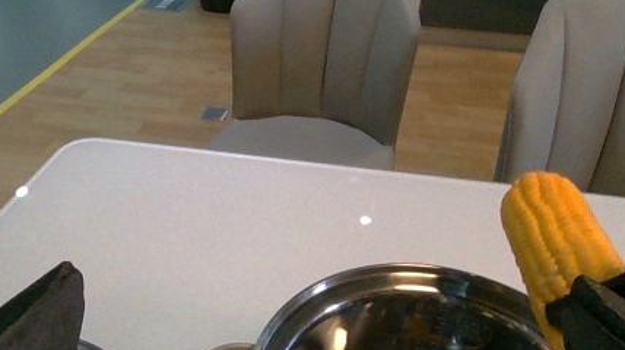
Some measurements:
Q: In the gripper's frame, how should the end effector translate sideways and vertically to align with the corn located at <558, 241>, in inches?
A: It's 5.4 inches to the right and 4.3 inches down.
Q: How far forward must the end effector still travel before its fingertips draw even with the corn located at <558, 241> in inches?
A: 6.1 inches along the approach axis.
